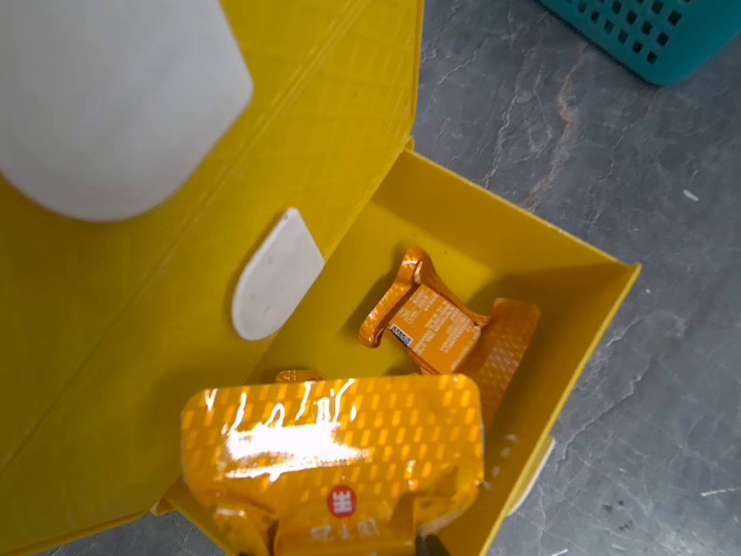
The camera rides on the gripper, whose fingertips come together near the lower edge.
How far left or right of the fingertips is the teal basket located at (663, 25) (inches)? Right 6.8 in.
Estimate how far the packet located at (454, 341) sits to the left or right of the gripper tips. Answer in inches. Right 2.4 in.
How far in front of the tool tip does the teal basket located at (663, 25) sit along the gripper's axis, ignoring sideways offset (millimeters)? 193 mm.
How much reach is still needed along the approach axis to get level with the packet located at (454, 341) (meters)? 0.118 m.
